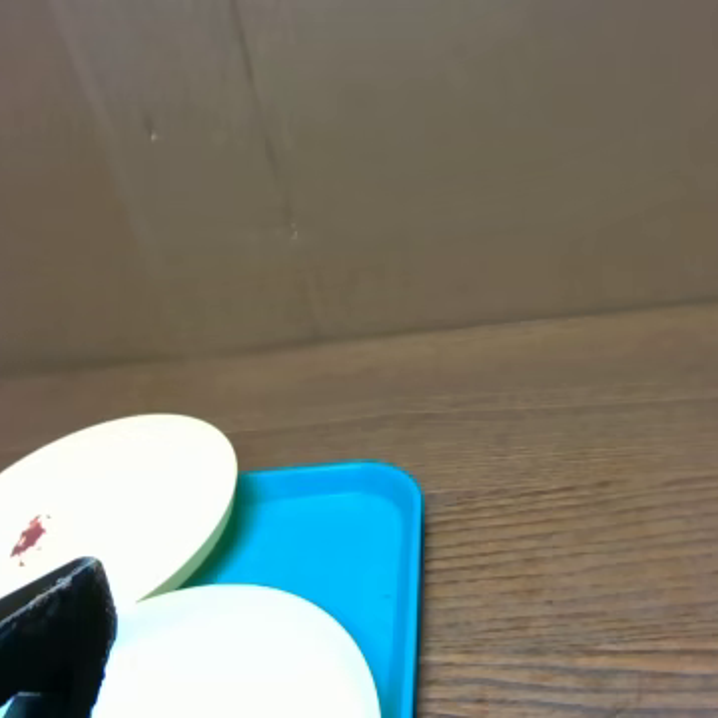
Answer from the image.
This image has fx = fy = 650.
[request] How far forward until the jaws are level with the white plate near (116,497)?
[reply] 28.0 cm.
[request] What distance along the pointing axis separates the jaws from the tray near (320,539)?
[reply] 22.7 cm.
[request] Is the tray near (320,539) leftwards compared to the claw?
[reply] Yes.
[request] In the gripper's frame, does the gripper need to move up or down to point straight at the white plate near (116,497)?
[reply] Down.
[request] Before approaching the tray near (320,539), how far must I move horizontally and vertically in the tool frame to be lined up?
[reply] 5.9 cm left, 18.3 cm down.
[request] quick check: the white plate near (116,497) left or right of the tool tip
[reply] Left.
